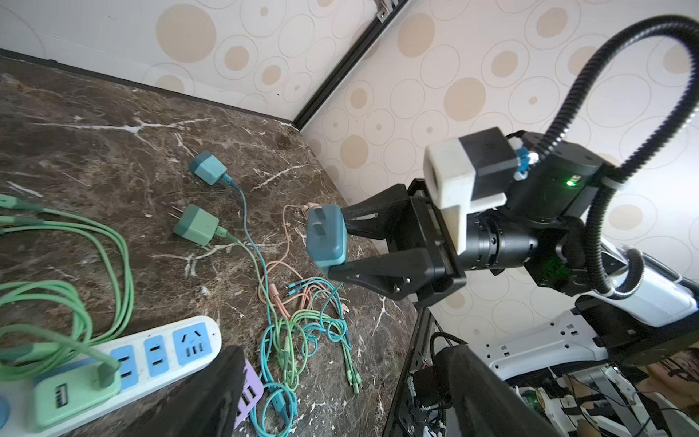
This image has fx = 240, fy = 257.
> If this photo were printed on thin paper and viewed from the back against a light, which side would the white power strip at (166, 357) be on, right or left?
right
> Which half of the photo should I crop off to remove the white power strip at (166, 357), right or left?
left
